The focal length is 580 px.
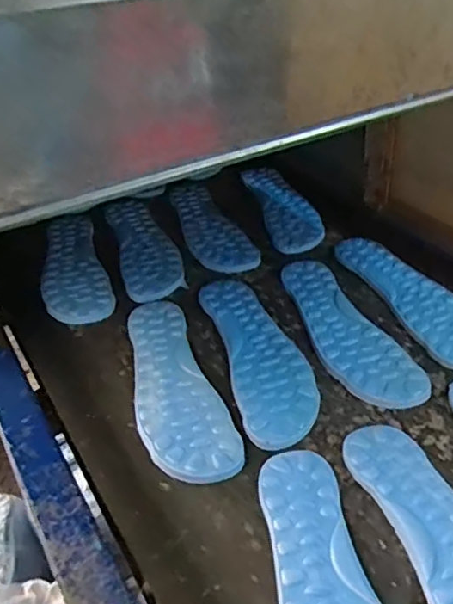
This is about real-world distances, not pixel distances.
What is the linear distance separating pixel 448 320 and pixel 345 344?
11.9 cm

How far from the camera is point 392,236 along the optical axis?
0.783 meters

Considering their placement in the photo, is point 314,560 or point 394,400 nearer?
point 314,560

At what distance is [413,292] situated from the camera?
26.48 inches

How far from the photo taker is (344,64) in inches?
13.08

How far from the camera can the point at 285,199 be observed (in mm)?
866

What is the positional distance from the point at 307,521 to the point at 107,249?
47.6 centimetres

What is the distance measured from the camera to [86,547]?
0.456 m

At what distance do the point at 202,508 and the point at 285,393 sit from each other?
135 mm

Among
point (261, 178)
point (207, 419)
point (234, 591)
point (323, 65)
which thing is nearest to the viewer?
point (323, 65)

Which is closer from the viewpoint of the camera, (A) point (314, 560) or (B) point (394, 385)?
(A) point (314, 560)

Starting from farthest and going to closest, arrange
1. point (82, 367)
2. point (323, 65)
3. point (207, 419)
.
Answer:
point (82, 367) → point (207, 419) → point (323, 65)

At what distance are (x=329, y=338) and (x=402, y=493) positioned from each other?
7.84 inches

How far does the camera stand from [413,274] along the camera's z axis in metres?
0.698

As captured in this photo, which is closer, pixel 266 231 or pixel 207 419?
pixel 207 419

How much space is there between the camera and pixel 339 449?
514 mm

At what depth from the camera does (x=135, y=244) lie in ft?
2.634

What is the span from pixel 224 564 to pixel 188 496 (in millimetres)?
71

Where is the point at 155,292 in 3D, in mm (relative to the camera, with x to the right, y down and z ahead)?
(-87, -11, 712)

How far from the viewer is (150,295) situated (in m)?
0.709

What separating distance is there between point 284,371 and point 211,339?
105 mm

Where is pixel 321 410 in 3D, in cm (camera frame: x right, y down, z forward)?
(9.1, 10.3, 55.1)

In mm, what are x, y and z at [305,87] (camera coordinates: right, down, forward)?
(46, -124, 331)
